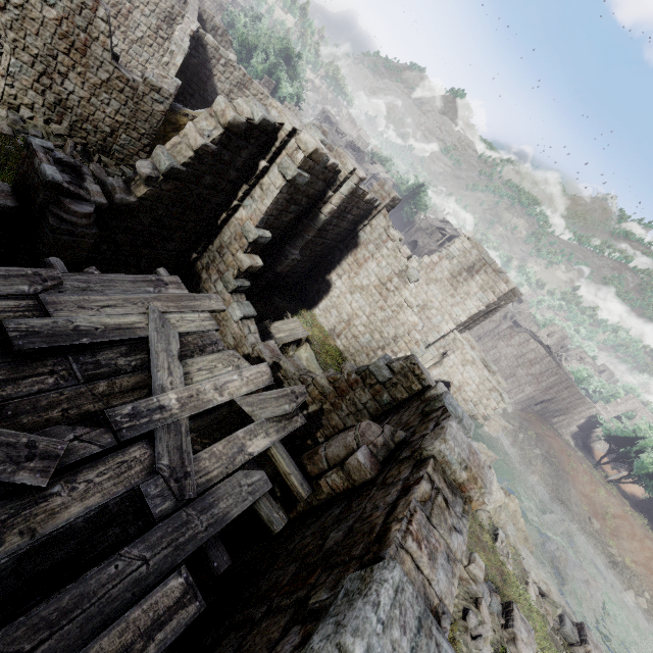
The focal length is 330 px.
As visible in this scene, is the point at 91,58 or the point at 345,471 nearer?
the point at 345,471

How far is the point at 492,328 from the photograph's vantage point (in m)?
49.1

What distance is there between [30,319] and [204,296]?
2488mm

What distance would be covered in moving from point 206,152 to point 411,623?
10515 mm

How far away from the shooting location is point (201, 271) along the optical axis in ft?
41.5

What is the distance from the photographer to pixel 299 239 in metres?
15.5

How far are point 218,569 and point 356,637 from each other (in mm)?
2106

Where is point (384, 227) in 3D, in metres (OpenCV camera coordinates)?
(3.26, -5.62, 18.44)

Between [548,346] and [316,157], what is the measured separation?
182 ft

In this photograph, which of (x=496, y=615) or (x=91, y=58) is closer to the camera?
(x=496, y=615)

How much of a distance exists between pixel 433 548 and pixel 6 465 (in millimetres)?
3297

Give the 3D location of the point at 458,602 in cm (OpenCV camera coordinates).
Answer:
(512, 1069, 1265)

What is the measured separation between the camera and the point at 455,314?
21.4 meters

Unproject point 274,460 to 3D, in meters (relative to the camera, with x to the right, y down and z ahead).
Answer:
(-0.70, 1.83, 4.45)

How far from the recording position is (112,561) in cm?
258

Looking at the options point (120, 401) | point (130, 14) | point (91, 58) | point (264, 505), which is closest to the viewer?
point (120, 401)

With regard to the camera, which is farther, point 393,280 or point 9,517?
point 393,280

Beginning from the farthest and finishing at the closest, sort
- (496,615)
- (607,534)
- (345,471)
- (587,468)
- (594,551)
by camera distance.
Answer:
(587,468) > (607,534) > (594,551) > (496,615) > (345,471)

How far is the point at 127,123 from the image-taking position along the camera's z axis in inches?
601

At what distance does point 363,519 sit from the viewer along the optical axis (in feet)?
9.97

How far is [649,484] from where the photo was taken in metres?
40.9

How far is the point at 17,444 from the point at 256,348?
9087mm

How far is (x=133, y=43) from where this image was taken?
67.2 ft
